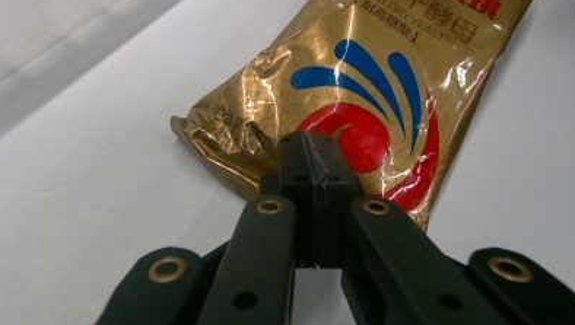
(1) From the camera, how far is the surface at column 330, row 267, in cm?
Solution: 7.8 centimeters
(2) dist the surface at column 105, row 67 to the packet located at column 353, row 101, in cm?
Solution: 11.3 centimeters
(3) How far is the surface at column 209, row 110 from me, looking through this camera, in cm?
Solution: 10.6 centimeters
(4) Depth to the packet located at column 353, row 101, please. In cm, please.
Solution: 9.7 centimeters
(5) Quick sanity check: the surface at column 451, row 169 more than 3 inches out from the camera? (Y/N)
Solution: Y
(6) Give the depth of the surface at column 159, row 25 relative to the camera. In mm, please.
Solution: 157 millimeters
